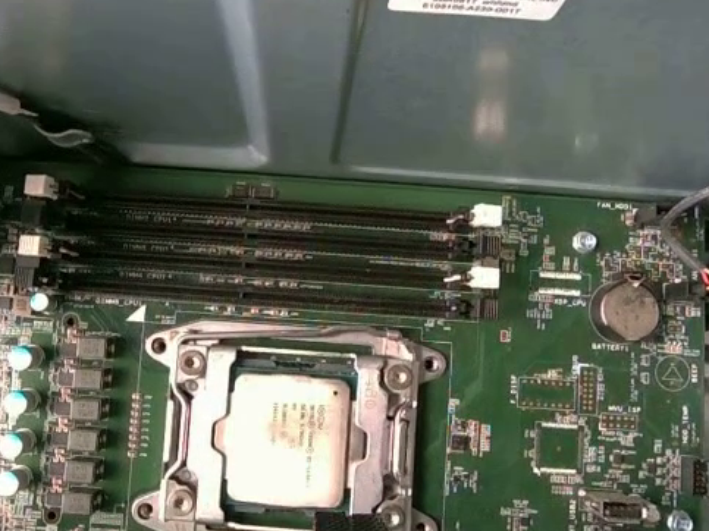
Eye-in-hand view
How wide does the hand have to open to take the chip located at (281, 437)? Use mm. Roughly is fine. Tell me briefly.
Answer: Edge to edge, the chip located at (281, 437) spans 43 mm.
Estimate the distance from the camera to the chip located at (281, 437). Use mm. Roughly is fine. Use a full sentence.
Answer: The chip located at (281, 437) appears at a camera distance of 190 mm.
